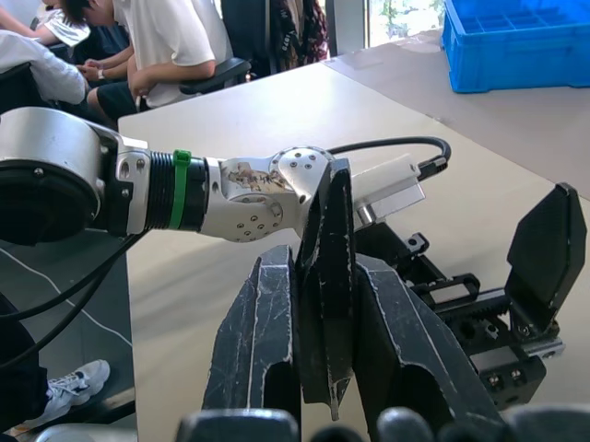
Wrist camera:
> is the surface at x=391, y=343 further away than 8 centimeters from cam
no
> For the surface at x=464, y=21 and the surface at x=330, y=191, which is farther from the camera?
the surface at x=464, y=21
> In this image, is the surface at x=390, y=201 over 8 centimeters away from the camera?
yes
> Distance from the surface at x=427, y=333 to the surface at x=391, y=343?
around 0.7 centimeters
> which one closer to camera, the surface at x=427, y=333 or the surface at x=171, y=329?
the surface at x=427, y=333
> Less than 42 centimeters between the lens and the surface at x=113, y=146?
yes
